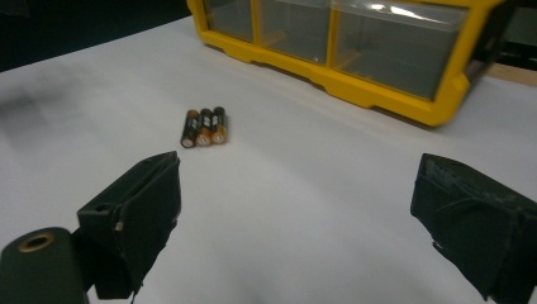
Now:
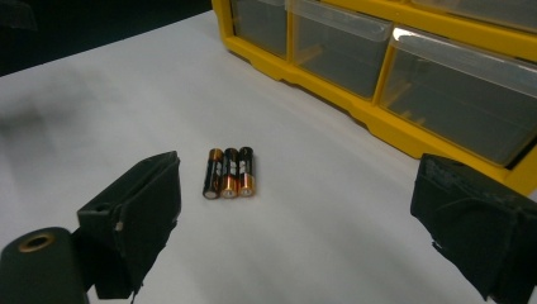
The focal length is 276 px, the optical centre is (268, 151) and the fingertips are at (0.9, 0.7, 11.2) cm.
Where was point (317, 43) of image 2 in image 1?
[281, 29]
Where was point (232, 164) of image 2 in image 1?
[206, 119]
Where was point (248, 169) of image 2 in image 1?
[220, 121]
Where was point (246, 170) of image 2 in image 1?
[218, 122]
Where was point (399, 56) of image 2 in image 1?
[341, 19]
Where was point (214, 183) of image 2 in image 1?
[191, 133]
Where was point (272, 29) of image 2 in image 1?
[242, 23]
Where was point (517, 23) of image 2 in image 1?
out of view
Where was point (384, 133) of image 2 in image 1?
[339, 91]
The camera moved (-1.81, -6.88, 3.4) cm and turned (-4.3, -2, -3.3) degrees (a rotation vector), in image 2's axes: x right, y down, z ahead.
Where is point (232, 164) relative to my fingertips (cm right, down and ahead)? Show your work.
Same point in image 1: (206, 119)
Lens distortion: small
Corrected for the turn = (206, 119) rotated by (4.3, 2, 3.3) degrees = (218, 95)
Disparity in y = 95 - 164 = -69 px
Pixels from centre = 95 - 151 = -56 px
Depth = (focal length * move down - pixels from centre * move ahead) / disparity = (276 * (-6.88) - (-56) * 3.4) / (-69) = (-1898.88 - (-190.4)) / (-69) = -1708.48 / (-69) = 24.8 cm
Right of the camera = (x - centre x) * depth / focal length = (232 - 268) * 24.8 / 276 = -3.2 cm
Down from the camera = (y - centre y) * depth / focal length = (164 - 151) * 24.8 / 276 = 1.2 cm
Offset = (right, down, depth) - fingertips = (-3.2, 1.2, 24.8) - (0.9, 0.7, 11.2) = (-4.1, 0.5, 13.6) cm
Between the fingers? no
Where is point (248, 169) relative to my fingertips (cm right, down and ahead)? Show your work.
Same point in image 1: (220, 121)
Lens distortion: small
Corrected for the turn = (220, 121) rotated by (4.3, 2, 3.3) degrees = (232, 98)
Disparity in y = 98 - 169 = -71 px
Pixels from centre = 98 - 151 = -53 px
Depth = (focal length * move down - pixels from centre * move ahead) / disparity = (276 * (-6.88) - (-53) * 3.4) / (-71) = (-1898.88 - (-180.2)) / (-71) = -1718.68 / (-71) = 24.2 cm
Right of the camera = (x - centre x) * depth / focal length = (248 - 268) * 24.2 / 276 = -1.8 cm
Down from the camera = (y - centre y) * depth / focal length = (169 - 151) * 24.2 / 276 = 1.6 cm
Offset = (right, down, depth) - fingertips = (-1.8, 1.6, 24.2) - (0.9, 0.7, 11.2) = (-2.7, 0.9, 13.0) cm
Between the fingers? no
